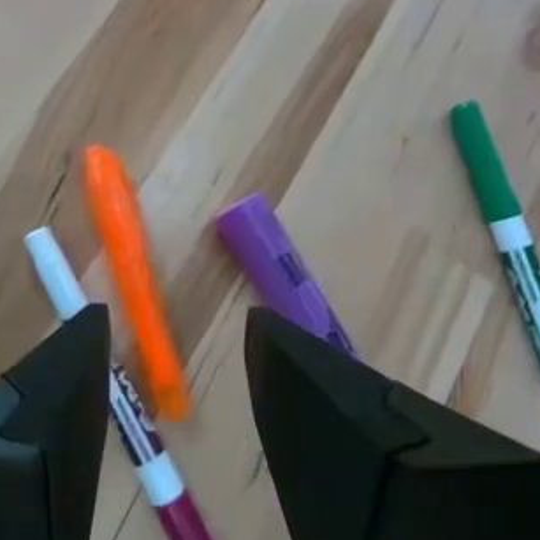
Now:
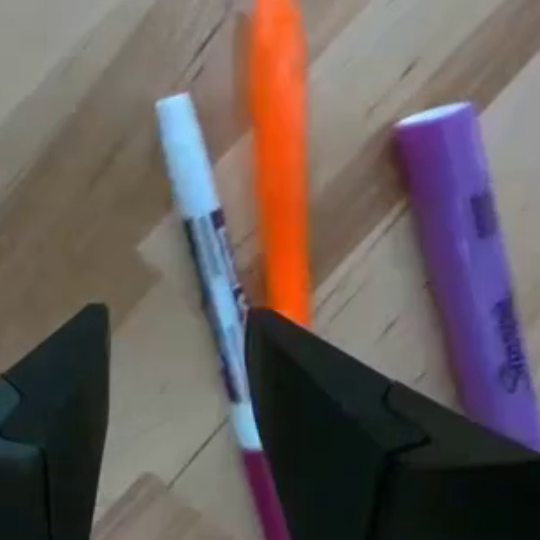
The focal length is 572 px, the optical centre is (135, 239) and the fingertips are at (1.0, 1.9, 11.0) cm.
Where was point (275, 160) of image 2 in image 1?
[124, 262]
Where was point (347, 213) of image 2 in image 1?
[197, 294]
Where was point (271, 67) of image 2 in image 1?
[105, 196]
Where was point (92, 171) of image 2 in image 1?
out of view
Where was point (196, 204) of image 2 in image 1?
[70, 306]
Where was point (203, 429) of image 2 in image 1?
[121, 497]
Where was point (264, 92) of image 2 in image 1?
[104, 214]
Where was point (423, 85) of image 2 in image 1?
[230, 188]
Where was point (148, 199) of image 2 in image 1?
[33, 311]
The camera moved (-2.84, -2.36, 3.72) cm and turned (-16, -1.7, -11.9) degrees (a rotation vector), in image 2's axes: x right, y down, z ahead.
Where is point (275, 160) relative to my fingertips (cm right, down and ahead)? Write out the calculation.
Match in image 1: (124, 262)
Lens distortion: small
With the camera's turn undone = (124, 262) rotated by (16, 1.7, 11.9) degrees = (153, 100)
Disparity in x = 153 - 275 = -122 px
Pixels from centre = 153 - 135 = 18 px
Depth = (focal length * move right - pixels from centre * move ahead) / disparity = (572 * (-2.84) - 18 * 3.72) / (-122) = (-1624.48 - 66.96) / (-122) = -1691.44 / (-122) = 13.9 cm
Right of the camera = (x - centre x) * depth / focal length = (275 - 135) * 13.9 / 572 = 3.4 cm
Down from the camera = (y - centre y) * depth / focal length = (160 - 239) * 13.9 / 572 = -1.9 cm
From the fingertips = (right, down, depth) - fingertips = (3.4, -1.9, 13.9) - (1.0, 1.9, 11.0) = (2.4, -3.8, 2.9) cm
Between the fingers? no
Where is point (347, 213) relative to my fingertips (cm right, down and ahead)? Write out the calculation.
Match in image 1: (197, 294)
Lens distortion: small
With the camera's turn undone = (197, 294) rotated by (16, 1.7, 11.9) degrees = (219, 148)
Disparity in x = 219 - 347 = -128 px
Pixels from centre = 219 - 135 = 84 px
Depth = (focal length * move right - pixels from centre * move ahead) / disparity = (572 * (-2.84) - 84 * 3.72) / (-128) = (-1624.48 - 312.48) / (-128) = -1936.96 / (-128) = 15.1 cm
Right of the camera = (x - centre x) * depth / focal length = (347 - 135) * 15.1 / 572 = 5.6 cm
Down from the camera = (y - centre y) * depth / focal length = (213 - 239) * 15.1 / 572 = -0.7 cm
From the fingertips = (right, down, depth) - fingertips = (5.6, -0.7, 15.1) - (1.0, 1.9, 11.0) = (4.6, -2.6, 4.1) cm
Between the fingers? no
